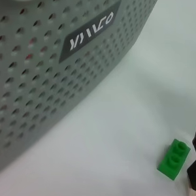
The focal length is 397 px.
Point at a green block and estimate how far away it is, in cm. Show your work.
Location: (174, 158)
Edge pixels: (165, 153), (183, 164)
Apparent size = √((183 − 165)² + (164 − 153)²) = 21 px
True size ≈ 1.6 cm
Distance from the camera = focal length × true size / apparent size = 397 × 1.6 / 21 = 30.2 cm
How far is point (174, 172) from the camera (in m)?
0.30
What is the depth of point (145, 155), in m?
0.31
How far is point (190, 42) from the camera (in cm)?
44.5
